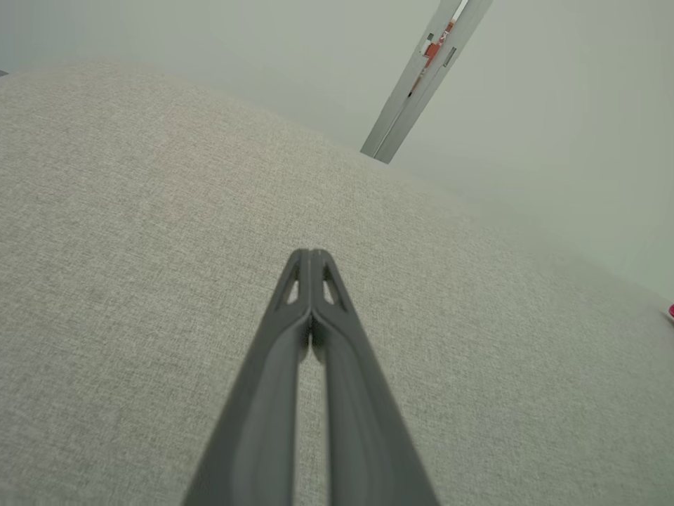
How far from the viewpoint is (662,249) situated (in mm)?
875

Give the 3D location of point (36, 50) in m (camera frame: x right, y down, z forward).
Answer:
(-0.661, -0.448, 0.649)

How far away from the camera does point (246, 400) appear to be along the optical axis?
59 mm

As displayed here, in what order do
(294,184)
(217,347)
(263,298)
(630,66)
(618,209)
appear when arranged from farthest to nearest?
1. (618,209)
2. (630,66)
3. (294,184)
4. (263,298)
5. (217,347)

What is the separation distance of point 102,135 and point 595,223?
983 millimetres

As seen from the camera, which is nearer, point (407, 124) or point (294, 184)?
point (294, 184)

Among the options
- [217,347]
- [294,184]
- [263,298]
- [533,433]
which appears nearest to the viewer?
[217,347]

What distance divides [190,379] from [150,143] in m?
0.20

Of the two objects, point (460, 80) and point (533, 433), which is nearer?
point (533, 433)

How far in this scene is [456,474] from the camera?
0.19 m

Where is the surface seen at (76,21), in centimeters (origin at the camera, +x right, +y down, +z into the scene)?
(-53.5, -47.8, 61.4)

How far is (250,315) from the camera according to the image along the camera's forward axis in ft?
0.65

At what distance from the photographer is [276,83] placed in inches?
26.82

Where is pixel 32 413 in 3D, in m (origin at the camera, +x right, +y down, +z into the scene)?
(-0.125, 0.067, 0.126)

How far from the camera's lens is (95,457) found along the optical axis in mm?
129

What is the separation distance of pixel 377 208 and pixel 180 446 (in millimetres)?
259

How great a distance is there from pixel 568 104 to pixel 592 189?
215 millimetres

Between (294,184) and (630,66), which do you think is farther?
(630,66)

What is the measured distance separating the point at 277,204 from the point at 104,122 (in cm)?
16.1

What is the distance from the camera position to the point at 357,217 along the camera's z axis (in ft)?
1.02

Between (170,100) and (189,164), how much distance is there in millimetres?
122

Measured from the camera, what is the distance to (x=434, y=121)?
2.352 ft

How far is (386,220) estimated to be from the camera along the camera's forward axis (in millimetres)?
331
